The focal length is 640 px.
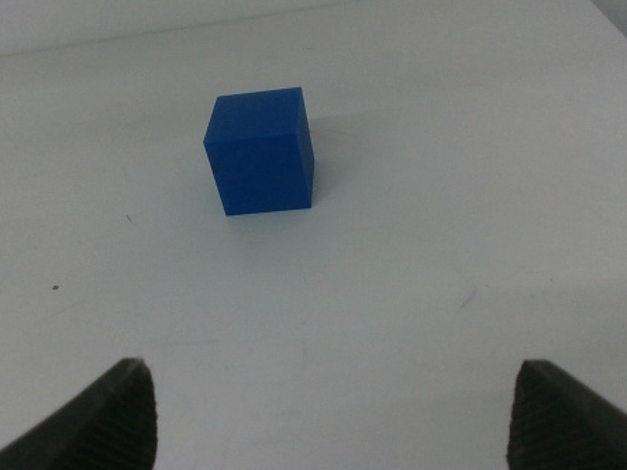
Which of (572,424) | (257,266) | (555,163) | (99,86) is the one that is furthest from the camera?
(99,86)

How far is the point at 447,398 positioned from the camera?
0.25 m

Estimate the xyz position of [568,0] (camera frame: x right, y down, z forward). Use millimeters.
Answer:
(208, -191, 530)

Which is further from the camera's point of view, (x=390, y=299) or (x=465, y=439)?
(x=390, y=299)

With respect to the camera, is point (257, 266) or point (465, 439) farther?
point (257, 266)

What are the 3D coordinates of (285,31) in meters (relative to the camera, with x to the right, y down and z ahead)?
(-0.025, -0.183, 0.574)

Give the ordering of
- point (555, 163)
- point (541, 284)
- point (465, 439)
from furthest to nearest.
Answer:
point (555, 163), point (541, 284), point (465, 439)

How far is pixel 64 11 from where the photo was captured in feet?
2.00

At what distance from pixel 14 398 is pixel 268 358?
0.12 m

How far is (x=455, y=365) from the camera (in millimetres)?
262

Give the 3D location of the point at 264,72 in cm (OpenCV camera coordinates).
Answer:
(-4.0, -13.1, 51.3)

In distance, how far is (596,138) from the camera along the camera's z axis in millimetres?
371

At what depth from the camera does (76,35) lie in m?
0.62

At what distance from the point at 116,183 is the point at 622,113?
0.32 m

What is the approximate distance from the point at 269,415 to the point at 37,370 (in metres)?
0.12

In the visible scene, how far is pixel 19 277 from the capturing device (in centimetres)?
35.1

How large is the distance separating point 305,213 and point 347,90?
145mm

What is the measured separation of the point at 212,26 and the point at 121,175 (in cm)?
25.5

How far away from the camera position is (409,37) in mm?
521

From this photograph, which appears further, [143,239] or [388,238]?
[143,239]

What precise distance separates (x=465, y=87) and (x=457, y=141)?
0.07m

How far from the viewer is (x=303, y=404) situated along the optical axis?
25.8 centimetres

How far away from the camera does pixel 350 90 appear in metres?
0.47
